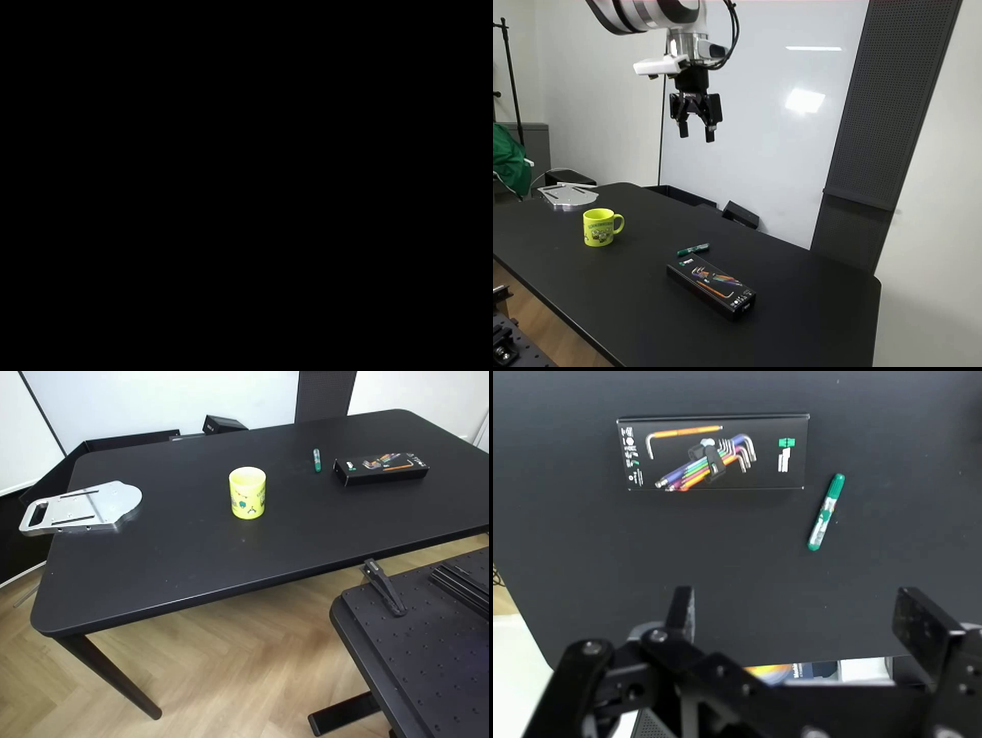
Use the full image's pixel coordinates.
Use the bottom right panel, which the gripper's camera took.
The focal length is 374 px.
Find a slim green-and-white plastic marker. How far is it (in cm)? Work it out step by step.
Pixel: (826, 513)
Opposite edges: (811, 551), (840, 474)
Size in pixels = √((840 − 811)² + (551 − 474)²) = 82 px
Real size ≈ 12.0 cm
Depth = focal length × real size / size in pixels = 374 × 12.0 / 82 = 54.7 cm
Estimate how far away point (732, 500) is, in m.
0.553
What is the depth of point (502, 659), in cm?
146.5
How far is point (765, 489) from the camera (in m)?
0.542
